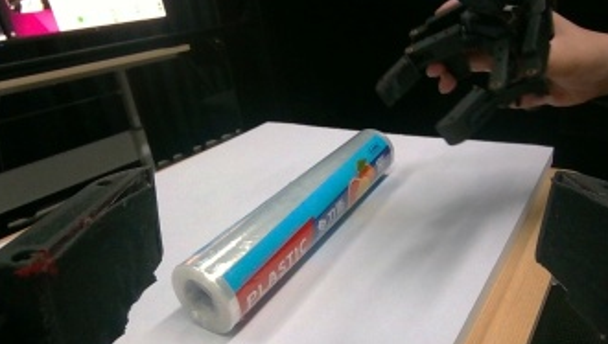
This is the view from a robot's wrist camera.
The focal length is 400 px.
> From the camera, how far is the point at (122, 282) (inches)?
around 3.2 inches
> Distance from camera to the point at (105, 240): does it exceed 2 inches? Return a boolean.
true
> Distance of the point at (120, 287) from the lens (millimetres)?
around 80 millimetres
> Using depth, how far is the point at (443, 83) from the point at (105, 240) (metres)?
around 0.341 metres
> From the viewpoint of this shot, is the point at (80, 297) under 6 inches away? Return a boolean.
true
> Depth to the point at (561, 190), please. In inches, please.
around 3.4 inches
